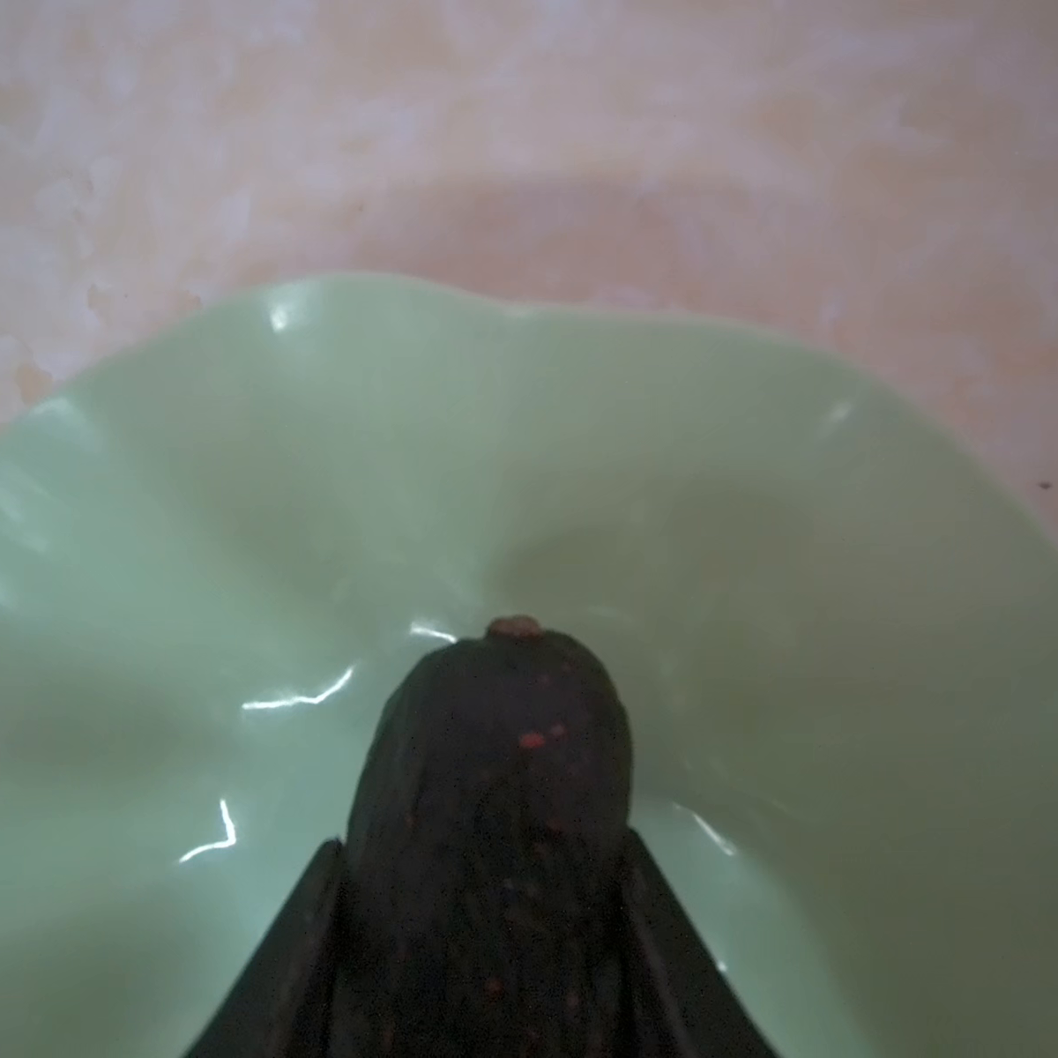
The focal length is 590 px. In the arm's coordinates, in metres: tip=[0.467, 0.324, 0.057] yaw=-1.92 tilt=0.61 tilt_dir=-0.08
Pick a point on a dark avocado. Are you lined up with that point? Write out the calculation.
Dark avocado: pixel (488, 779)
Going straight down, the gripper lands at: (462, 868)
Error right in the image ~ 0.007 m
Error up in the image ~ 0.018 m
Image right, in the arm's axes = (cos(yaw), sin(yaw)) = (cos(-1.92), sin(-1.92)) = (-0.342, -0.940)
Image up, in the arm's axes = (-sin(yaw), cos(yaw)) = (0.940, -0.342)
Move = error right * image right + error up * image up = 0.007 * (-0.342, -0.940) + 0.018 * (0.940, -0.342) = (0.015, -0.013) m
Goal = tip + move = (0.467, 0.324) + (0.015, -0.013) = (0.482, 0.311) m
Length of the move = sqrt(0.015**2 + (-0.013)**2) = 0.01985 m
Lined up (within 0.02 m)? 0.01985 < 0.02, so yes
